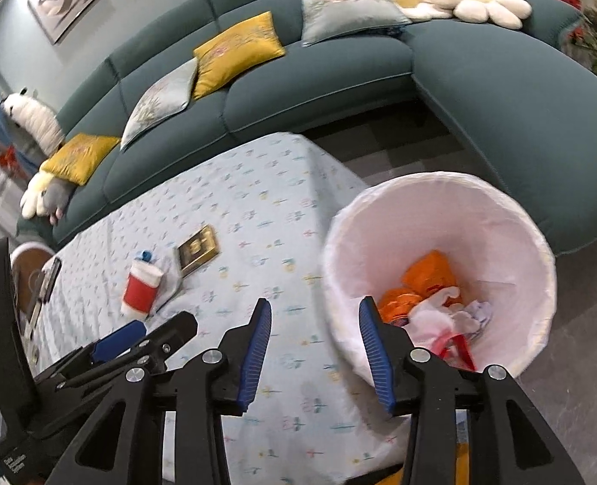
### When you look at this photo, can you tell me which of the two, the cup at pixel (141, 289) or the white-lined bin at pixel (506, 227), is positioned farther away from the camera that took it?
cup

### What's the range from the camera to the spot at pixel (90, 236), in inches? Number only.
24.3

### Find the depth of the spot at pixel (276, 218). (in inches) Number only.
14.5

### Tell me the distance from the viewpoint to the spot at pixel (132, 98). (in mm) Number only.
1172

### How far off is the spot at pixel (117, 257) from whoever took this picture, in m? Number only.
0.493

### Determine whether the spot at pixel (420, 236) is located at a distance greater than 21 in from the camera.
No

